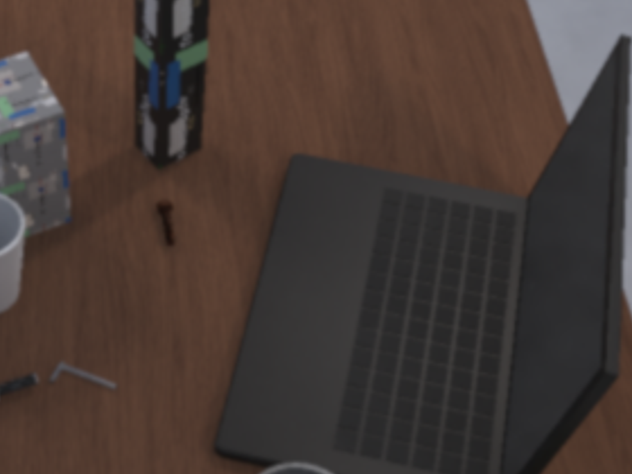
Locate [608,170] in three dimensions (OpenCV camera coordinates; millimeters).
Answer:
(196, -45, 904)

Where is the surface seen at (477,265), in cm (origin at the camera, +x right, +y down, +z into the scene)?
(12.9, 2.3, 106.6)

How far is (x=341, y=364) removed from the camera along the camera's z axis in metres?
0.989

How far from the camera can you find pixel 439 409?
3.187 feet

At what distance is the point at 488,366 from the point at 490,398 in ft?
0.094

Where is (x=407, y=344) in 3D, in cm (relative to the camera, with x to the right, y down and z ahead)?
(7.0, 8.3, 100.7)

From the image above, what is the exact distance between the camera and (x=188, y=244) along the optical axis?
3.489 ft

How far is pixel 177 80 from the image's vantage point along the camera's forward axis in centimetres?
104.6

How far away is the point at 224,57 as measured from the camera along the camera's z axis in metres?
1.215

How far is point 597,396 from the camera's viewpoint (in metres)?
0.799

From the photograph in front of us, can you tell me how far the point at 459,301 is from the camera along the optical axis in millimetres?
1041

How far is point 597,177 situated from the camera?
926 millimetres

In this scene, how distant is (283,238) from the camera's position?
3.490ft
